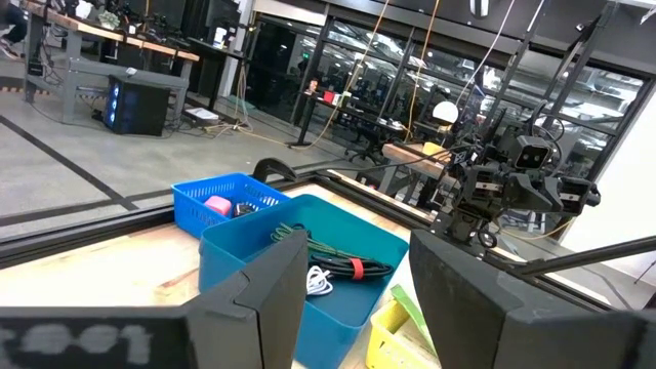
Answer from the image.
2 m: is the spot at 91,91 farther than that from the camera?
=> Yep.
Measure the straight-line distance from the spot at 122,152 to the spot at 176,158. Measure in metres.
=> It's about 0.36 m.
what is distance between the spot at 25,211 and the spot at 173,210
Measure in metres.
=> Straight line: 1.50 m.
Tell me the distance from the camera to the spot at 176,158. Measure in metres.
=> Roughly 2.54 m from the viewpoint.
Could you estimate how far the spot at 173,210 is from the camera? Measure in metres.
=> It's 0.44 m away.
How much distance separates the camera from the spot at 518,25? Measure in metres.
=> Somewhere near 3.29 m.
